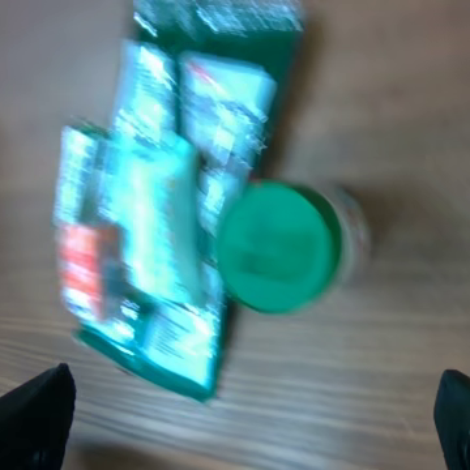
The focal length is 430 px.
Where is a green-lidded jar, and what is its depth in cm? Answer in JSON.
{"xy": [294, 233], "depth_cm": 20.1}
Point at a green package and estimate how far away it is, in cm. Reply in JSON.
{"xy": [210, 52], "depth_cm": 27.4}
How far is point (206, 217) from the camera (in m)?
0.29
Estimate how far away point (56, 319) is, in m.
0.42
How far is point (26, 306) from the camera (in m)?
0.44
